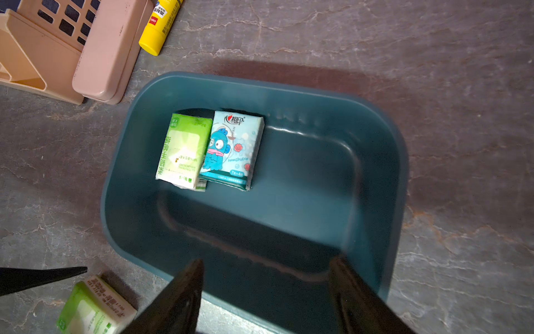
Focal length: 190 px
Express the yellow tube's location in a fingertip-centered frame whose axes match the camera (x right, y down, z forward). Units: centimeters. -15.5, -20.0, 16.2
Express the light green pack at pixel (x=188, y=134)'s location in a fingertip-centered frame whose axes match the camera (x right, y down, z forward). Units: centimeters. -8.2, -8.0, 10.7
